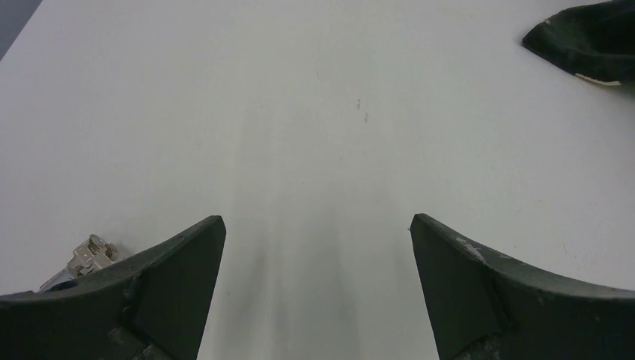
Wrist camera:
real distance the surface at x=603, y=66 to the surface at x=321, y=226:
33 cm
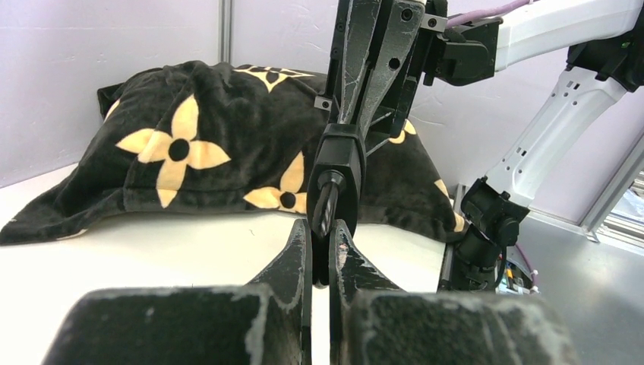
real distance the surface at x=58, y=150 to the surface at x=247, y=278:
48 cm
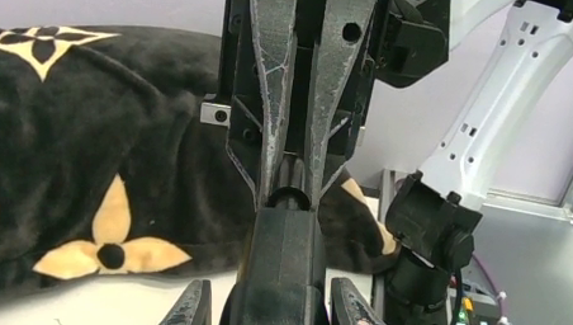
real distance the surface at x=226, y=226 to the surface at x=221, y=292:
7 cm
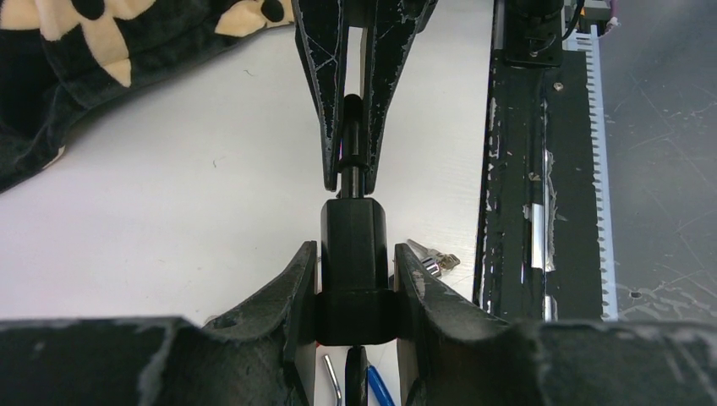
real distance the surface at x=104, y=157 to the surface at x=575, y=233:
54 cm
